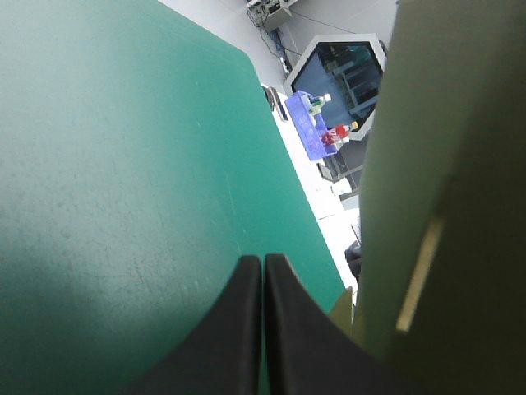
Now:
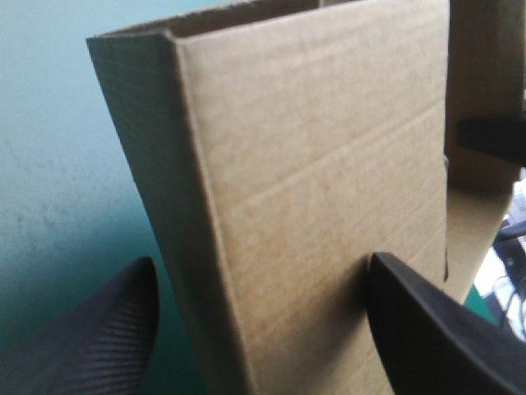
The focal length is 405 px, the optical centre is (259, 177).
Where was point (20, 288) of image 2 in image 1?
out of view
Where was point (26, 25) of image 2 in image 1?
out of view
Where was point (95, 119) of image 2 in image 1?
[35, 110]
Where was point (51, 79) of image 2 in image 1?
out of view
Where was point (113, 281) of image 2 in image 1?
on the gripper
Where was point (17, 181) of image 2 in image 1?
out of view
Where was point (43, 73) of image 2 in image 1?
out of view
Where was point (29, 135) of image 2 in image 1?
out of view
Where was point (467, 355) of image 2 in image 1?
on the gripper
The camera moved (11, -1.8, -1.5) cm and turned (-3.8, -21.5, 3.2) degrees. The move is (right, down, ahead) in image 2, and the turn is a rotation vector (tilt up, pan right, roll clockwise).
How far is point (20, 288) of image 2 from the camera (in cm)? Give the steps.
In image 1: out of view, so can't triangulate
Estimated depth ≈ 31.1 cm
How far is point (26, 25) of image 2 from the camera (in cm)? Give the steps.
In image 1: out of view, so can't triangulate
Estimated depth ≈ 40.7 cm
